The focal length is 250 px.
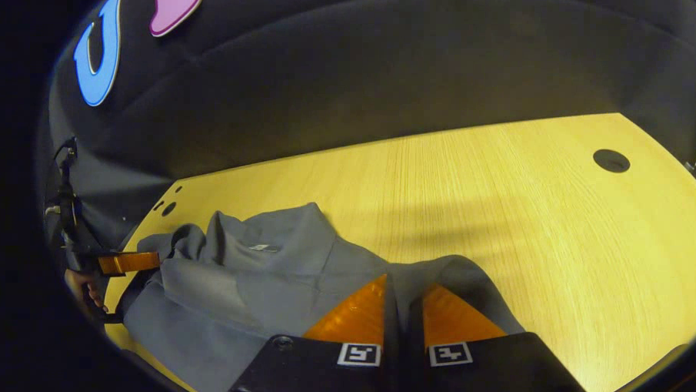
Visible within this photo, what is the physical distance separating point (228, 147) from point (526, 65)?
490 mm

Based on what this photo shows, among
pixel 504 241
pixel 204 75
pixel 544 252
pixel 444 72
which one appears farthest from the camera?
pixel 204 75

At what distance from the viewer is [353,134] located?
35.5 centimetres

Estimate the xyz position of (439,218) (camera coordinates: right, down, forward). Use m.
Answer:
(0.087, 0.026, 0.225)

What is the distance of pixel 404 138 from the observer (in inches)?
13.50

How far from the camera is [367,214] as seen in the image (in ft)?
0.876

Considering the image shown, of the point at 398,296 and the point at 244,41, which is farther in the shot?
the point at 244,41

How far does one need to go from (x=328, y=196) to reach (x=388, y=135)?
135mm

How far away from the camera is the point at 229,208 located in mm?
387

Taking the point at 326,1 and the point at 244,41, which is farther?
the point at 244,41

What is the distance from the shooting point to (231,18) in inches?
7.57

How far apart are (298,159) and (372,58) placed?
228mm

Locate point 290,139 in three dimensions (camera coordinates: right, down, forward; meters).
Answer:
(-0.095, -0.099, 0.378)

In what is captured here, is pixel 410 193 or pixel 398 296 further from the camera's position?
pixel 410 193

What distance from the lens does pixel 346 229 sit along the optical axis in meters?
0.263

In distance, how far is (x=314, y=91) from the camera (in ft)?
0.946

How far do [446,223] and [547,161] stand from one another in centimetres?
15.1

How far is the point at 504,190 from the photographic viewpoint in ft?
0.696

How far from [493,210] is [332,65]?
25.2cm

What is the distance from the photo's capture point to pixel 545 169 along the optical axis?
0.668ft

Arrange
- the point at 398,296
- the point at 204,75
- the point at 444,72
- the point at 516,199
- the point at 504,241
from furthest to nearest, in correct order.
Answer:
1. the point at 204,75
2. the point at 444,72
3. the point at 516,199
4. the point at 504,241
5. the point at 398,296

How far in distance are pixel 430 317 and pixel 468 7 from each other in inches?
11.65

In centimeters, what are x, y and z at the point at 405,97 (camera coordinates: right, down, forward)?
(6.9, -14.0, 28.0)
